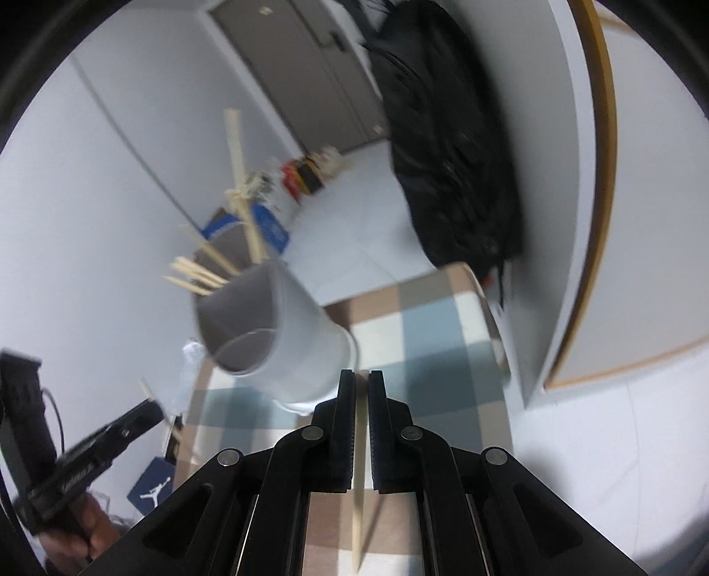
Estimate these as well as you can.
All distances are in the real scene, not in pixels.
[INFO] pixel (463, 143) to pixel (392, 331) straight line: 23 cm
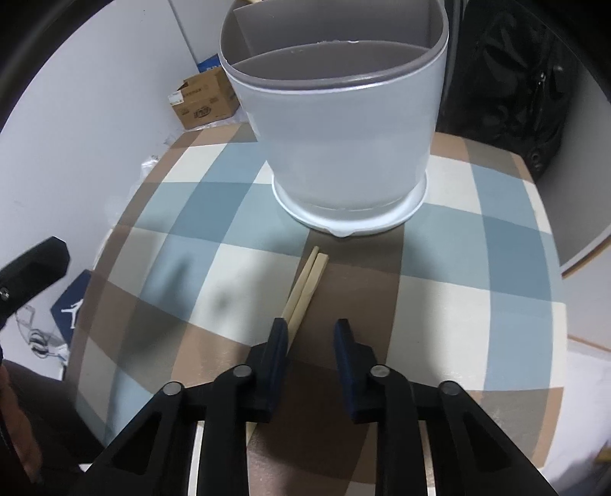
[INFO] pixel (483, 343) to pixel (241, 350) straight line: 15 cm
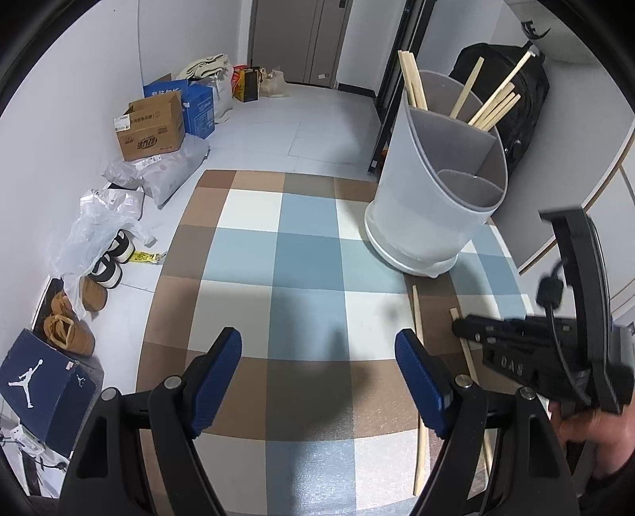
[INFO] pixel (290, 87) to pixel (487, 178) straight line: 225 cm
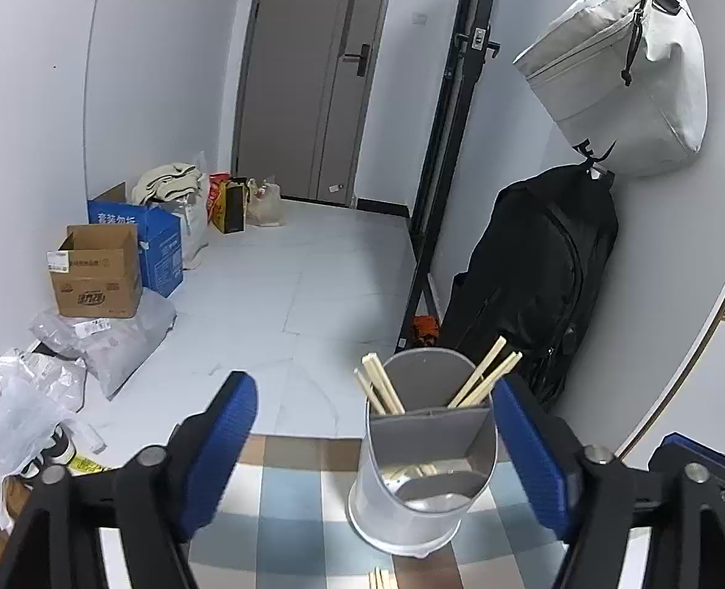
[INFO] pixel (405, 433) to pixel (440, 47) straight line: 231 cm
